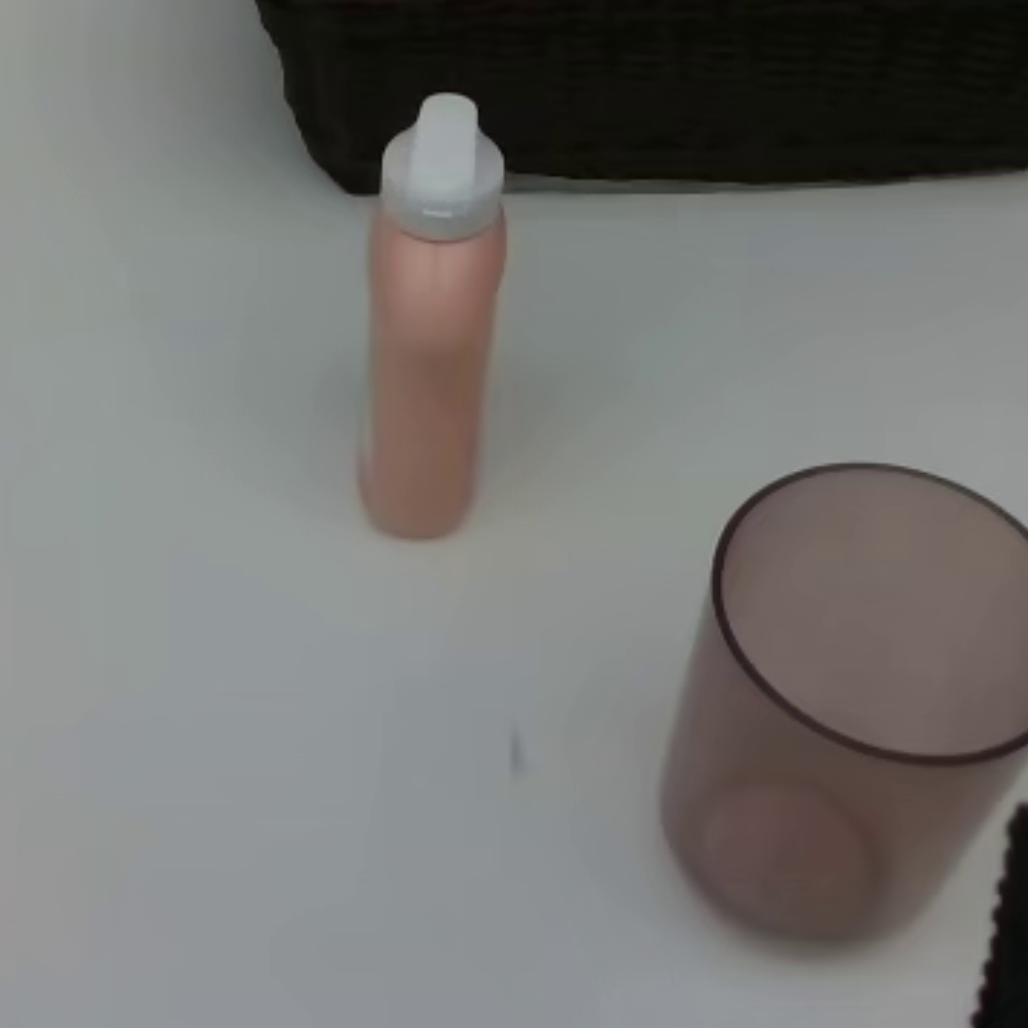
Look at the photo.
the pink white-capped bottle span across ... 1.2 in
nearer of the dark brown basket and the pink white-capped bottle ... the pink white-capped bottle
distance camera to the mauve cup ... 15.8 in
